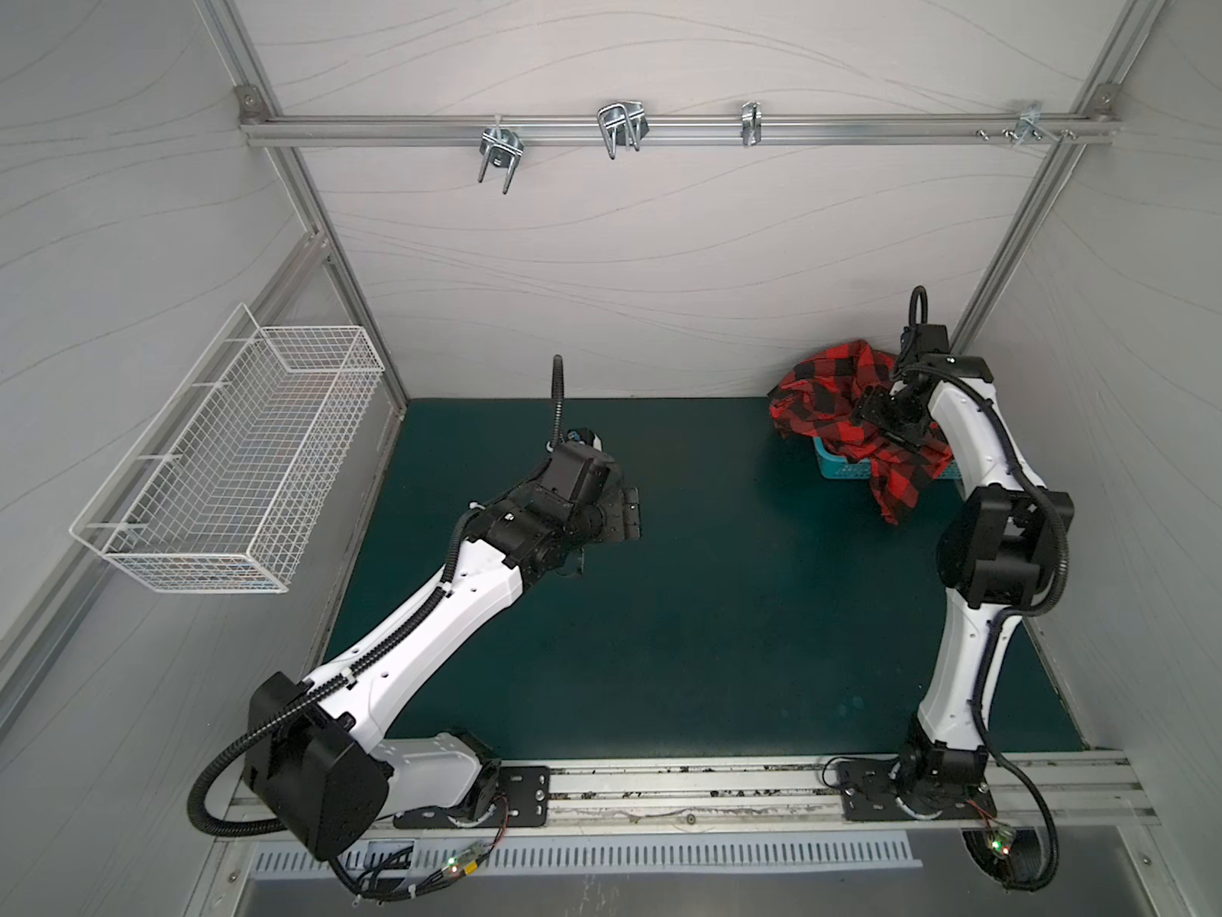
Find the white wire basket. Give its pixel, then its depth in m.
(204, 491), 0.675 m
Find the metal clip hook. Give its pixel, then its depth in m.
(751, 131), 0.803 m
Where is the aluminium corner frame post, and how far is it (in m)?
(252, 100), 0.786 m
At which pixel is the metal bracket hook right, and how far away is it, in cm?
(1032, 122), 78.7 cm
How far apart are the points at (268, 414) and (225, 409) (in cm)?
6.6
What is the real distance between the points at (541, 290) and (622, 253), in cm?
18.2
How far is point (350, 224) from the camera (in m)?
0.98
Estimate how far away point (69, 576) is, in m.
0.53
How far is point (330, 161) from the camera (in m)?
0.88
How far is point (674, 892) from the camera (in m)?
0.70
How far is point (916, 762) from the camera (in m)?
0.67
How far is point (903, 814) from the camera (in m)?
0.73
